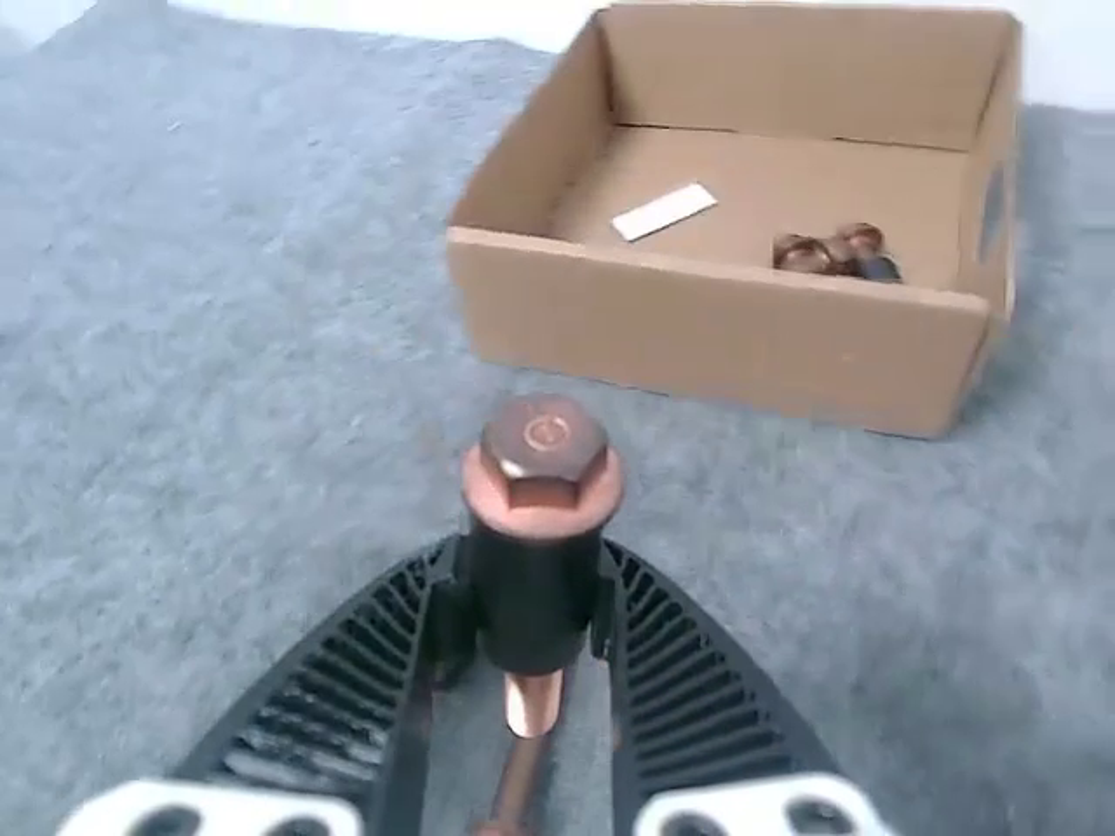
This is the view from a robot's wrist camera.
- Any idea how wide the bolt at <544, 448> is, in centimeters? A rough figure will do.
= 2
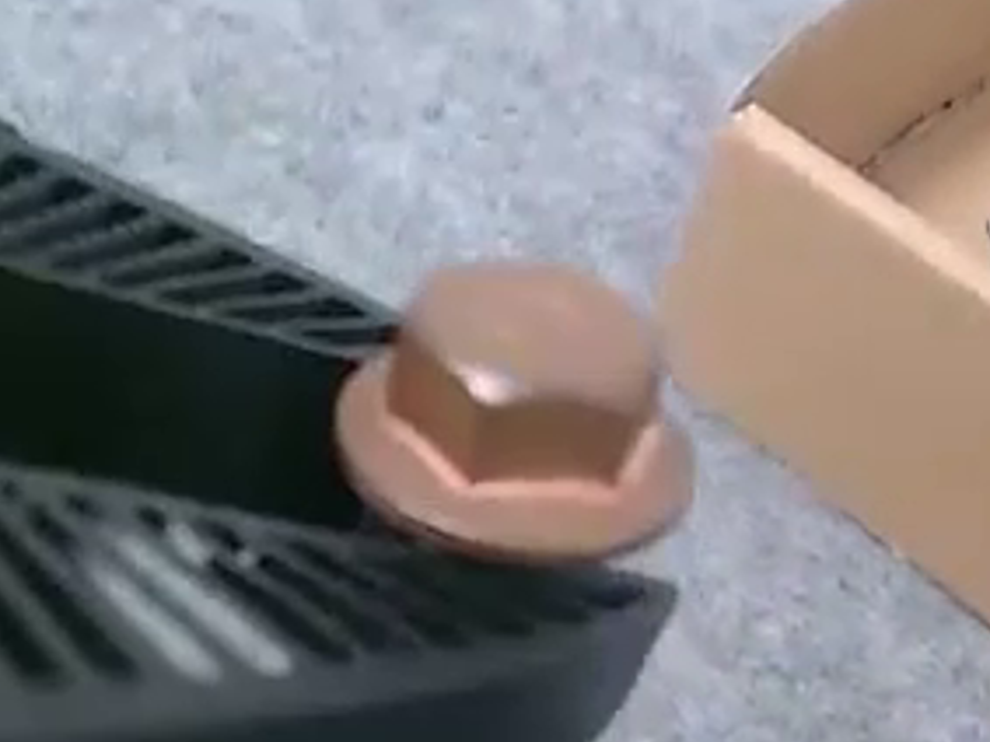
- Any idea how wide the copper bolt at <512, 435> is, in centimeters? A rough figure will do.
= 2
